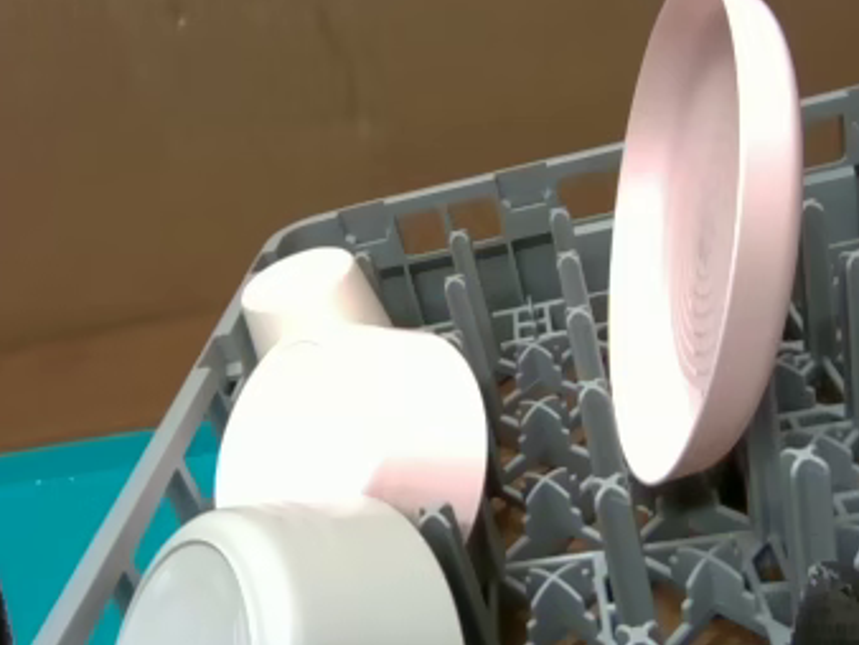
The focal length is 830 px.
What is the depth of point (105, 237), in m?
0.682
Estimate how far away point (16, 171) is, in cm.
66.5
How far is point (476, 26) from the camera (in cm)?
55.4
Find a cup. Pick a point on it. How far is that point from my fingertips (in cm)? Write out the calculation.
Where the fingertips would meet: at (395, 603), depth ≈ 9.5 cm
Cup: at (311, 293), depth ≈ 36.4 cm
Ahead = object depth − fingertip depth = 36.4 − 9.5 = 26.9 cm
Right of the fingertips ≈ -3.7 cm
Down from the fingertips ≈ -3.8 cm
Distance = √(ahead² + right² + down²) = √(26.9² + (-3.7)² + (-3.8)²) = 27.4 cm
